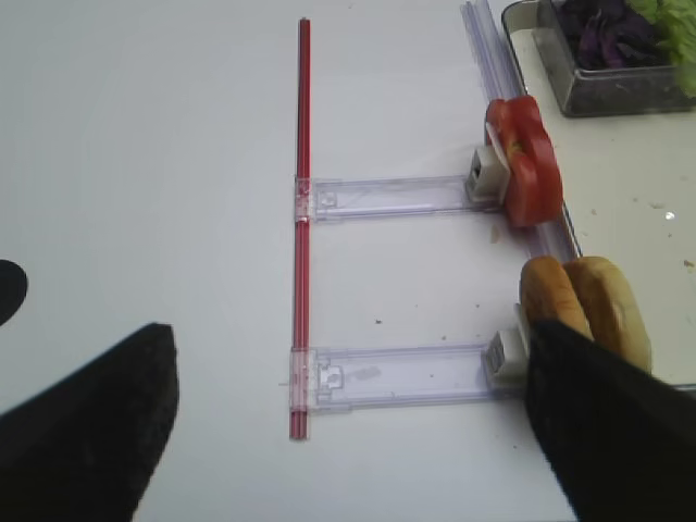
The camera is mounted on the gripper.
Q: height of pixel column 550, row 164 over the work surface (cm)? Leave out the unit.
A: 6.5
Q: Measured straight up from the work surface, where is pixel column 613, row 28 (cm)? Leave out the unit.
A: 2.9
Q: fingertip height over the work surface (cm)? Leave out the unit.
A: 21.0
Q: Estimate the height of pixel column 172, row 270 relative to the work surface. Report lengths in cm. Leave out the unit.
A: 0.0
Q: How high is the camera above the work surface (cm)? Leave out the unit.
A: 32.6
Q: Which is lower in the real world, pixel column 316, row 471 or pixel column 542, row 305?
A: pixel column 316, row 471
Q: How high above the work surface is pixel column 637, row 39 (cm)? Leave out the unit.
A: 2.5
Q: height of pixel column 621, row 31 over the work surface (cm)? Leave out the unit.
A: 2.7
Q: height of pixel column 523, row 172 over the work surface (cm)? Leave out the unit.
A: 6.0
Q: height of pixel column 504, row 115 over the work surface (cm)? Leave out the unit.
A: 6.3
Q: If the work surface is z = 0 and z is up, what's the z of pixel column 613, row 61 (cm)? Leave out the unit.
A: 1.9
